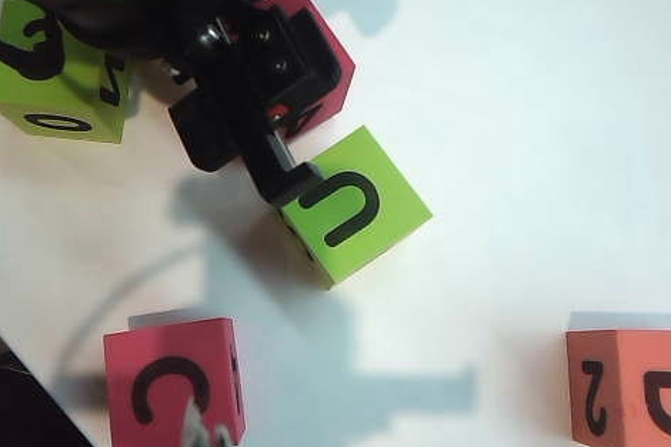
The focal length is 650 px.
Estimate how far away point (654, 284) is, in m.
0.32
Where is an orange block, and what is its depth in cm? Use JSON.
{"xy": [643, 386], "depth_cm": 26.0}
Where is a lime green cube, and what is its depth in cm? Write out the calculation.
Location: (364, 207)
Edge pixels: (302, 241), (398, 169)
Apparent size = sqrt((398 - 302)^2 + (241 - 169)^2) = 120 px
Physical size ≈ 5.2 cm
Distance from the camera = focal length * physical size / apparent size = 650 * 5.2 / 120 = 28.2 cm
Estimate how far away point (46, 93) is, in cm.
29.2
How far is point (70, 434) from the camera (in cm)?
91.8
